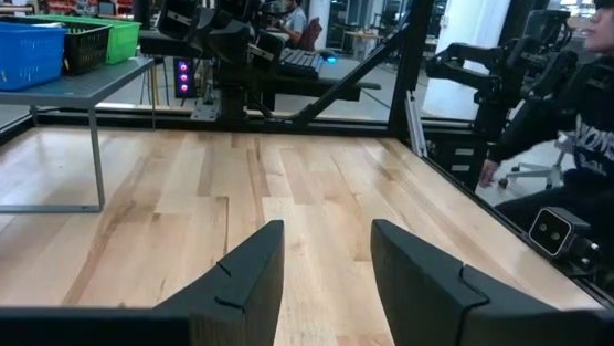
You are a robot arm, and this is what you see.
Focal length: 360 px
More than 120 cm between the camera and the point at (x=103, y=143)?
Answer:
nope
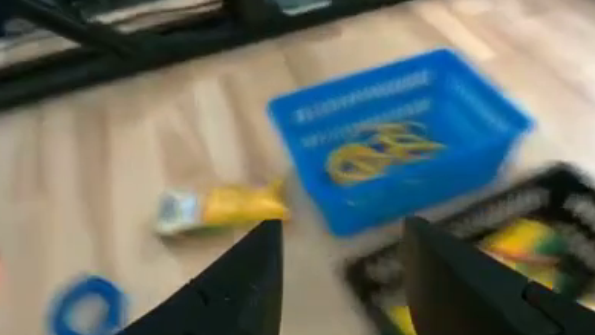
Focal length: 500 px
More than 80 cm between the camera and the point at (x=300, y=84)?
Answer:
nope
